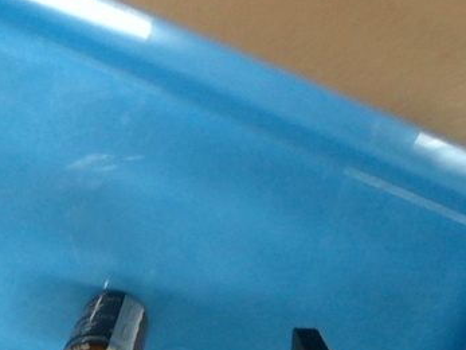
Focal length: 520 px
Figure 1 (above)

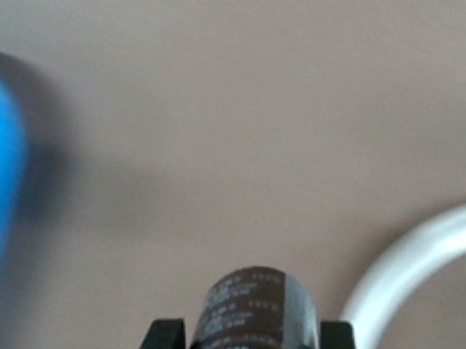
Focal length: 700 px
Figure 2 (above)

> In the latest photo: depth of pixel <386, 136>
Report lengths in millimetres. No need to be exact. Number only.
282
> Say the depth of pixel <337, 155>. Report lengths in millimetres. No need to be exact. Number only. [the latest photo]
285
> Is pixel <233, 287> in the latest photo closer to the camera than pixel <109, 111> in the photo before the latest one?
yes
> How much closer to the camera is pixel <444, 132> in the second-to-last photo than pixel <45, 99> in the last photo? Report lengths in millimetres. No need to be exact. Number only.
69
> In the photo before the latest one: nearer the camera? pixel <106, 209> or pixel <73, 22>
pixel <73, 22>
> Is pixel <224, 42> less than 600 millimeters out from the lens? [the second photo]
yes
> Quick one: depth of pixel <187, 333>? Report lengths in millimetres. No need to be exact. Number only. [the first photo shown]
233
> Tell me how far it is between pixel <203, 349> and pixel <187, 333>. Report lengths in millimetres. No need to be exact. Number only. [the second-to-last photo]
11
